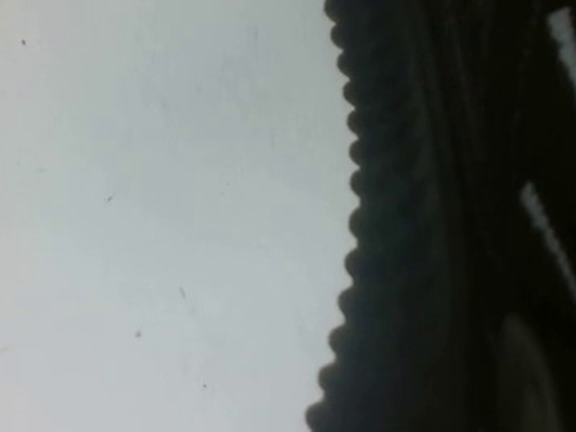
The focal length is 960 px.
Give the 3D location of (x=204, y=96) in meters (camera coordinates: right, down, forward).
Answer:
(-0.035, -0.050, 0.397)

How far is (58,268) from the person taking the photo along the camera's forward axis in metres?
0.362

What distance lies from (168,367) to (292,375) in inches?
2.00

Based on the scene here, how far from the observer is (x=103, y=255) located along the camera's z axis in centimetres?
36.9

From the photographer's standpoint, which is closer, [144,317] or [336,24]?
[144,317]

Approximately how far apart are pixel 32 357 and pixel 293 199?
0.125 meters

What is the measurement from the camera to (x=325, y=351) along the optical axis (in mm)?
395

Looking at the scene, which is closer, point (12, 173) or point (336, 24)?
point (12, 173)

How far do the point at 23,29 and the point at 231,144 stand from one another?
96 mm

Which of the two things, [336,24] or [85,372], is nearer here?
[85,372]

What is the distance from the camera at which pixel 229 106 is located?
0.400 meters

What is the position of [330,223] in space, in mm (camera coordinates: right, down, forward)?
(18, 3, 407)

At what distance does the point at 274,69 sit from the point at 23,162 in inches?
4.53

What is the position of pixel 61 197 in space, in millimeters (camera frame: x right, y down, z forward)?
(-88, -7, 367)

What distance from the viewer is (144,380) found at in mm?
366

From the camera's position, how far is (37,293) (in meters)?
0.357

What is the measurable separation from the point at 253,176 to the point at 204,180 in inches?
0.85

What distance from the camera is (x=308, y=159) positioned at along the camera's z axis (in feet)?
1.341

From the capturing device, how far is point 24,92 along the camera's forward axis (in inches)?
14.55

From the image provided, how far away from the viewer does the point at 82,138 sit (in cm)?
37.5
